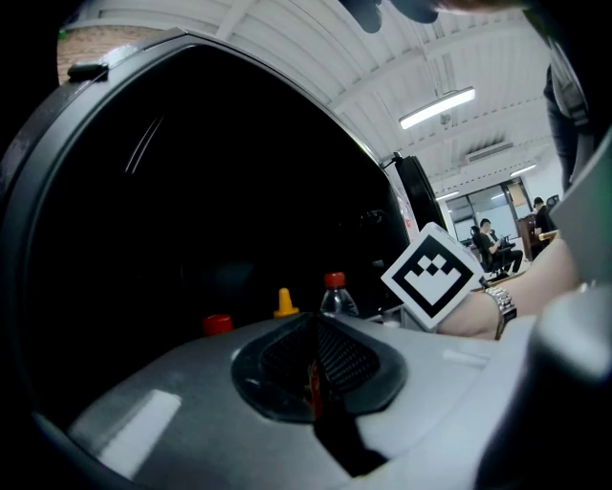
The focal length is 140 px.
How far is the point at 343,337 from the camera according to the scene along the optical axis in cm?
7.4

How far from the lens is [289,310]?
6.19 inches

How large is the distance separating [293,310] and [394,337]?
0.400ft

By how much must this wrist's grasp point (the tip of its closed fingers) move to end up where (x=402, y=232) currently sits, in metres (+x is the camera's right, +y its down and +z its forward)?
(0.151, -0.070, 0.113)

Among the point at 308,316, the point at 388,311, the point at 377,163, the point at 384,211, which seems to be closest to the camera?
the point at 308,316

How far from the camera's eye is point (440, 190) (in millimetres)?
3343

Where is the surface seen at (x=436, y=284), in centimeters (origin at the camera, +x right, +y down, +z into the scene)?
(10.9, 3.7, 9.8)

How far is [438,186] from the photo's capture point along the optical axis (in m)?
3.113

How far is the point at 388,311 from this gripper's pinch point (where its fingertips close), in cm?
7.1

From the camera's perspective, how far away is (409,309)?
104mm

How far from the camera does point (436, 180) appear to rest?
294.9 centimetres

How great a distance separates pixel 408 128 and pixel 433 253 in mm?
3034

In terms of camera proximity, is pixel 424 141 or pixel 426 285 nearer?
pixel 426 285

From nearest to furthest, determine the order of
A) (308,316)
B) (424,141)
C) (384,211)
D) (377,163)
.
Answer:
(308,316) → (377,163) → (384,211) → (424,141)

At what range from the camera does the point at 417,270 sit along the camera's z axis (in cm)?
11.0

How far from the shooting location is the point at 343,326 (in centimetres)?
8.0

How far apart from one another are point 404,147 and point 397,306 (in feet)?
11.135

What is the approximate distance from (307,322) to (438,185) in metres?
4.934

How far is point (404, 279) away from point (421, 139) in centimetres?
341.2

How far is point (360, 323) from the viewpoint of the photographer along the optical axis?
0.263ft

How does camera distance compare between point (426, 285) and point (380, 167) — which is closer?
point (426, 285)

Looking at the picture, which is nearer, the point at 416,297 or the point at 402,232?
the point at 416,297

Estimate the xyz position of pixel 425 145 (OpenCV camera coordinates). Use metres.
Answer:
(2.194, -1.821, 2.006)

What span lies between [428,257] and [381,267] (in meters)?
0.143

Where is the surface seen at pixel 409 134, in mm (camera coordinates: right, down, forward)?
(1801, -1929, 1930)
